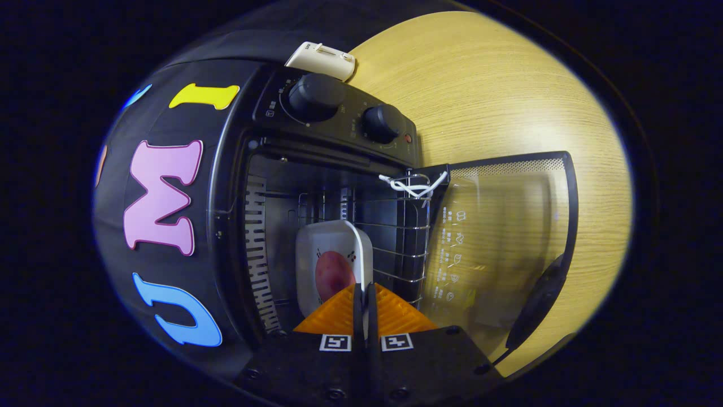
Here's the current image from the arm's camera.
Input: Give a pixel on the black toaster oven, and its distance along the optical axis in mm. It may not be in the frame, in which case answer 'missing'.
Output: (339,121), 112mm
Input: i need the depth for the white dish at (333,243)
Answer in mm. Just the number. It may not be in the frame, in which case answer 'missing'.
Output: 190
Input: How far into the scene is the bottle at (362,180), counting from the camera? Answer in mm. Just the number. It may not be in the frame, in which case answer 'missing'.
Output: missing
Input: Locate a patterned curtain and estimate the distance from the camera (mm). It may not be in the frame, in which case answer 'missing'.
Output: missing
